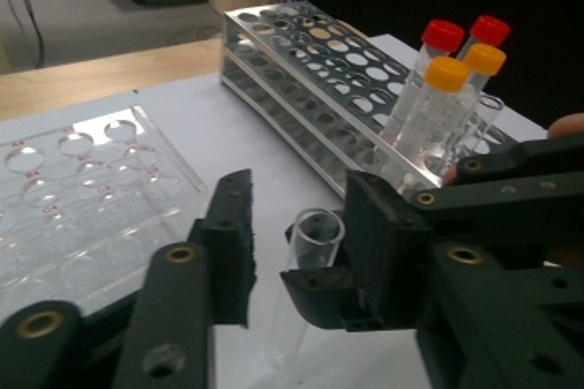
The span of the red cap at (443, 36) from edge to edge is 0.021m.
Between the red cap at (443, 36) and the orange cap at (448, 70), the distance is 0.034m.
The breadth of the orange cap at (448, 70) is about 0.019m.
